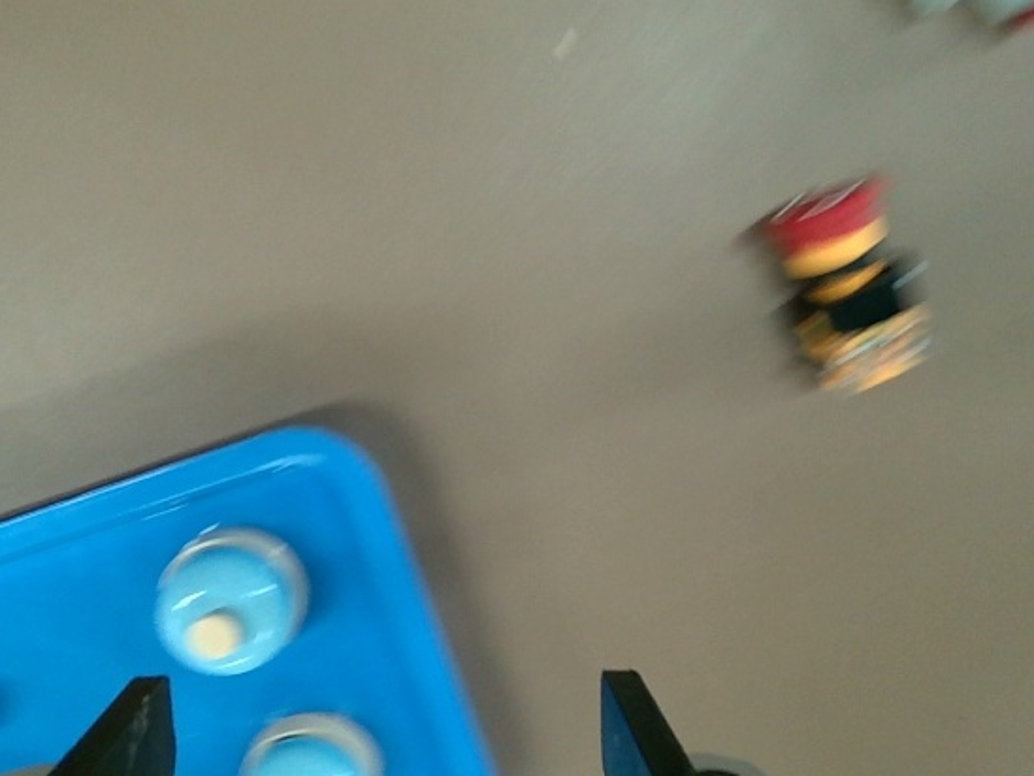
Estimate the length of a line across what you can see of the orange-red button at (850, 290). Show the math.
Physical span ~ 8.2 cm
Edges: (806, 194), (891, 379)
Apparent span = sqrt((891 - 806)**2 + (379 - 194)**2) = 204 px
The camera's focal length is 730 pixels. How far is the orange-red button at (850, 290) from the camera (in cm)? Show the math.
Distance from the camera = focal length * physical span / apparent span = 730 * 8.2 / 204 = 29.3 cm
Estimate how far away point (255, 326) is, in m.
0.317
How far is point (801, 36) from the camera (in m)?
0.286
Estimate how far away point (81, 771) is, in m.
0.114
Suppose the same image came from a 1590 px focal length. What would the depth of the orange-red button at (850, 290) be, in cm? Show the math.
Distance from the camera = focal length * physical span / apparent span = 1590 * 8.2 / 204 = 63.9 cm
